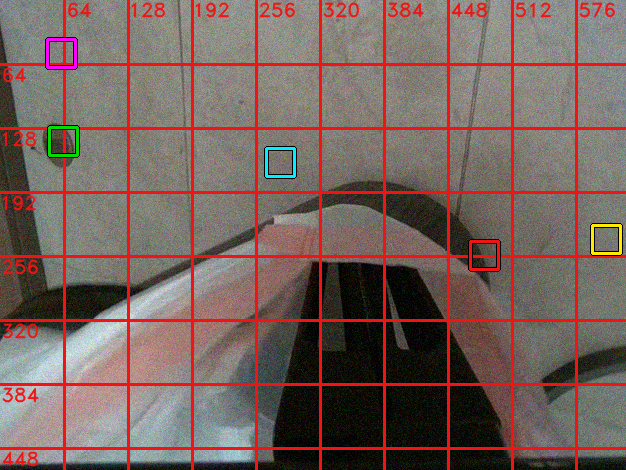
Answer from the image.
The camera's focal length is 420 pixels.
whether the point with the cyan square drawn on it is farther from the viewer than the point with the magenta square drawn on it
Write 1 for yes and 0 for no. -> 0
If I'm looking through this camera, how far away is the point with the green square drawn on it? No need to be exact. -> Looks like 559 millimetres.
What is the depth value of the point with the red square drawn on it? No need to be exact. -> 368 millimetres from the camera.
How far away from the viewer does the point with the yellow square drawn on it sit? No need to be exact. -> Roughly 324 millimetres from the viewpoint.
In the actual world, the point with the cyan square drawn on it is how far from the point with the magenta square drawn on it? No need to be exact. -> That's roughly 335 millimetres.
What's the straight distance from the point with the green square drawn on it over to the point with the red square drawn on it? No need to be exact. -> Somewhere around 541 millimetres.
